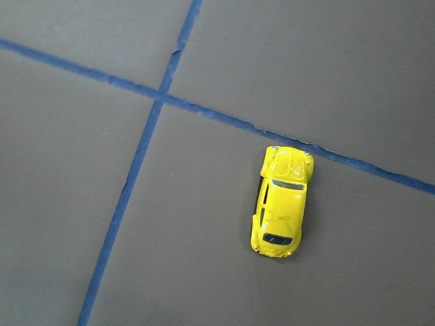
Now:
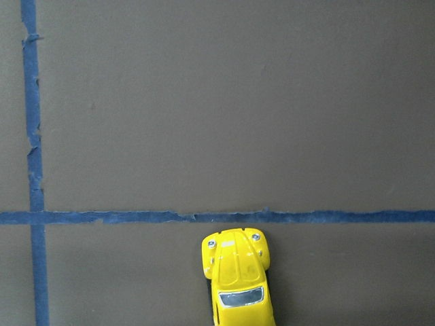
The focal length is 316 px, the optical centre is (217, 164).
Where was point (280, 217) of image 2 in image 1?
[325, 153]
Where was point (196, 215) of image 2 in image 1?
[267, 131]
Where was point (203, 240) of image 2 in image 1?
[269, 146]
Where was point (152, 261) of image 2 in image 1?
[226, 153]
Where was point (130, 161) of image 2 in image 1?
[236, 80]
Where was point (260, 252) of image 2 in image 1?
[308, 163]
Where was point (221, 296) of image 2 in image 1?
[273, 181]
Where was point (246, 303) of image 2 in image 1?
[291, 189]
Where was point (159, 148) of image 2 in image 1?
[258, 78]
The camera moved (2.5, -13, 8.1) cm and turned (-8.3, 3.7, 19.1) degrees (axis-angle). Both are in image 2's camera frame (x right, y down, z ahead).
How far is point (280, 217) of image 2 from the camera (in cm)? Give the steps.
Match in image 1: (325, 153)
Lens distortion: small
With the camera's turn undone = (325, 153) rotated by (8.3, -3.7, -19.1) degrees = (288, 76)
Parallax in y = 76 - 217 = -141 px
Pixels from centre = 76 - 164 = -88 px
Depth = (focal length × move down - pixels from centre × move ahead) / parallax = (316 × (-13) - (-88) × 8.1) / (-141) = (-4108 - (-712.8)) / (-141) = -3395.2 / (-141) = 24.1 cm
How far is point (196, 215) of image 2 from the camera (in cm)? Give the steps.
Match in image 1: (267, 131)
Lens distortion: small
With the camera's turn undone = (267, 131) rotated by (8.3, -3.7, -19.1) degrees = (226, 73)
Parallax in y = 73 - 215 = -142 px
Pixels from centre = 73 - 164 = -91 px
Depth = (focal length × move down - pixels from centre × move ahead) / parallax = (316 × (-13) - (-91) × 8.1) / (-142) = (-4108 - (-737.1)) / (-142) = -3370.9 / (-142) = 23.7 cm
